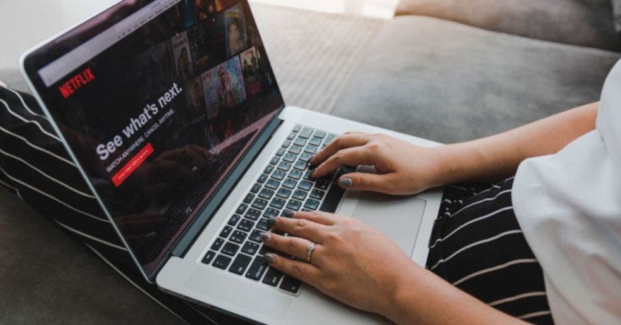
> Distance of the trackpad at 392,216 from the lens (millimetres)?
710mm
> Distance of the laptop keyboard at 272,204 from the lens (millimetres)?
714mm
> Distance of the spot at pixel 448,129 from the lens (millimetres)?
899mm
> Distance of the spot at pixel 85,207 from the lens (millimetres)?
695mm
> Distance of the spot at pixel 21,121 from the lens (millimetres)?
744mm
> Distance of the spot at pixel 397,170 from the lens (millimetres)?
710mm
